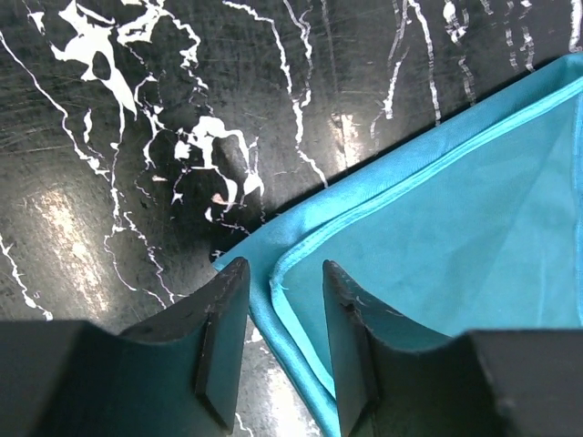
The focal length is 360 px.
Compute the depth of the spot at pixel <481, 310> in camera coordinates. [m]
0.248 m.
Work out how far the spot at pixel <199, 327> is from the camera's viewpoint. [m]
Close to 0.069 m.
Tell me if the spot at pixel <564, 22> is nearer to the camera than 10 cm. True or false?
false
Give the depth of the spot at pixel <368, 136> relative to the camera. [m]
0.179 m.
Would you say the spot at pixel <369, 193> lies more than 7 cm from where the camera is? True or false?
true
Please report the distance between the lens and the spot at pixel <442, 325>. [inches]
Looks like 9.3 in.
